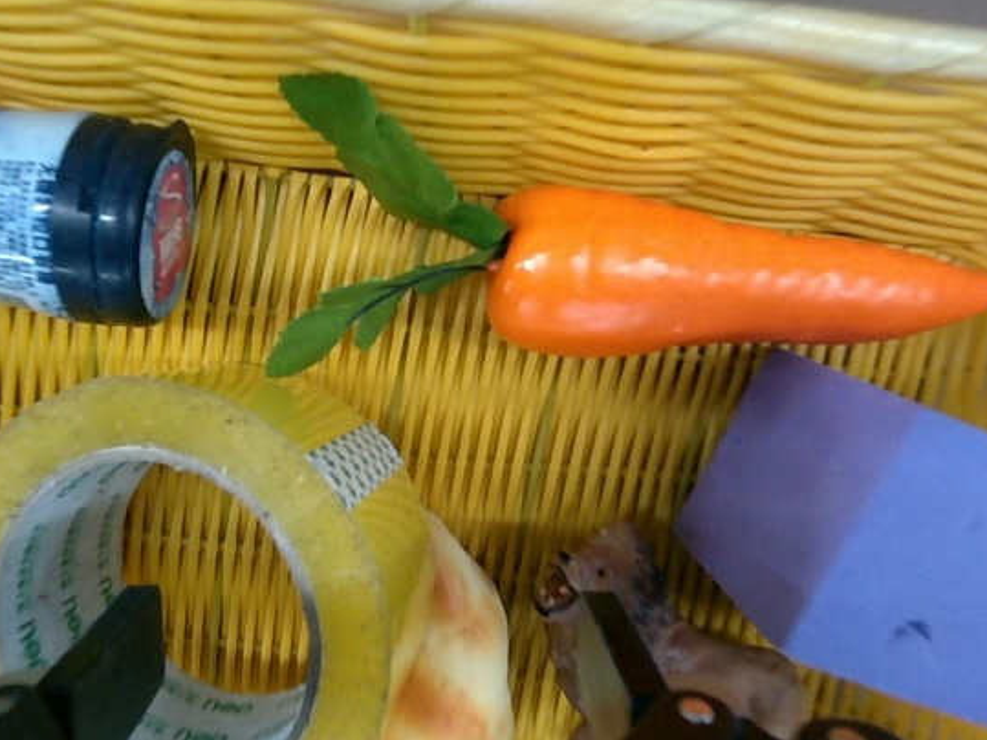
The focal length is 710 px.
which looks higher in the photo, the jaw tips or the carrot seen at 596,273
the carrot seen at 596,273

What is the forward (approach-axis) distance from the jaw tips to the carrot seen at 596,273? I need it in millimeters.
about 10 millimeters

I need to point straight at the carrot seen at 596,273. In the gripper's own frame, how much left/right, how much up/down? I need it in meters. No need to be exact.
right by 0.05 meters and up by 0.08 meters

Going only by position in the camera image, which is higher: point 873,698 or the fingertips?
the fingertips

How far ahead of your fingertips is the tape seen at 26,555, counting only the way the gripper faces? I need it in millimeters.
about 5 millimeters

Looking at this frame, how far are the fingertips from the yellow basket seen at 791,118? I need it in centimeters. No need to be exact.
about 14 centimeters

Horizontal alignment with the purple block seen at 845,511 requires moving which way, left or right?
right

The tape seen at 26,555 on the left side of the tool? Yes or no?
yes

